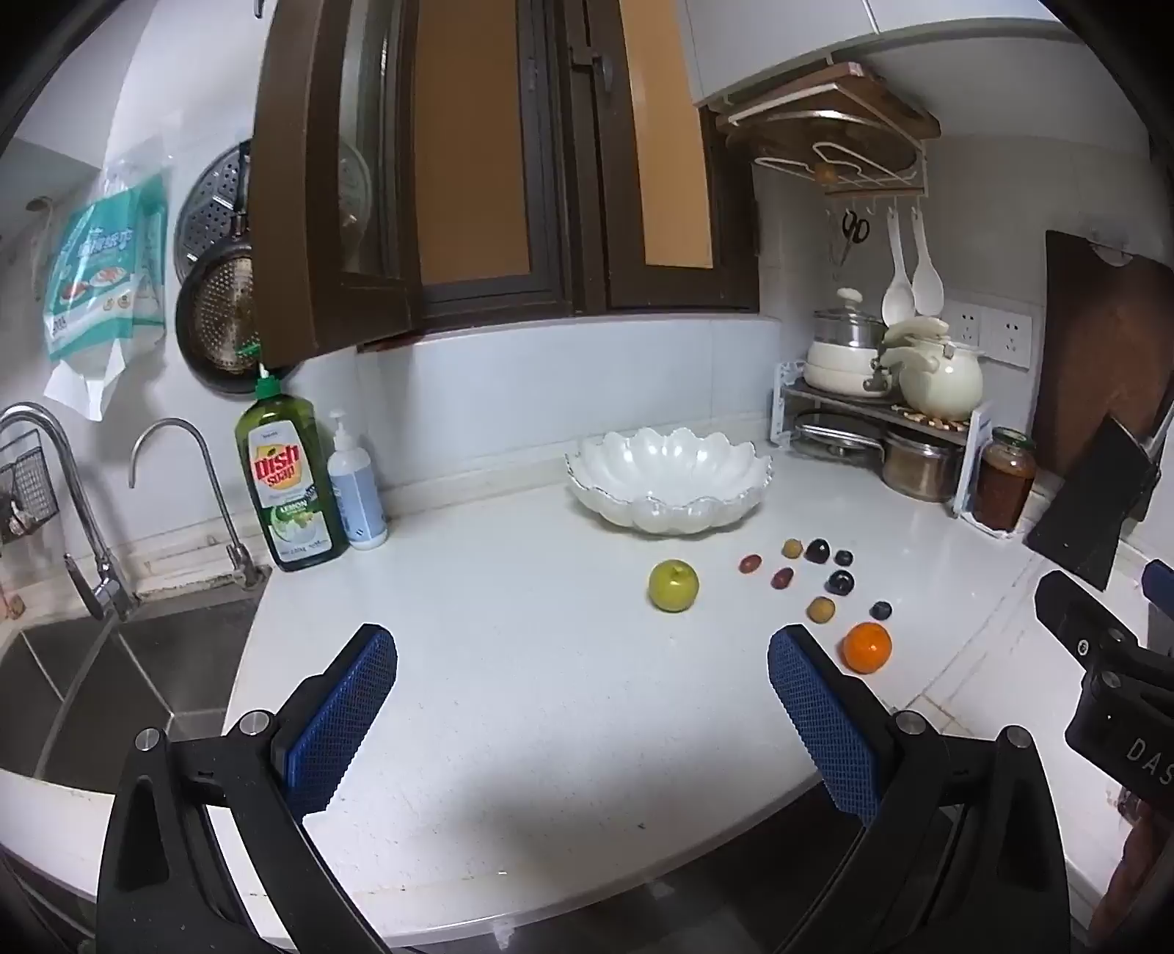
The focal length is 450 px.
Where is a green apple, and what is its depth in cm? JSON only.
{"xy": [672, 585], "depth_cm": 40.2}
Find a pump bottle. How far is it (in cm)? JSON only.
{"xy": [356, 483], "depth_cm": 52.0}
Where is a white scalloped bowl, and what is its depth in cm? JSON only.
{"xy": [668, 478], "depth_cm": 69.3}
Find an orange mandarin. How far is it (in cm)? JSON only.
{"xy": [866, 646], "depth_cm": 30.3}
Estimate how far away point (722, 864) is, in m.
0.195
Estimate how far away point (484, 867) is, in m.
0.197
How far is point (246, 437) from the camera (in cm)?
42.9
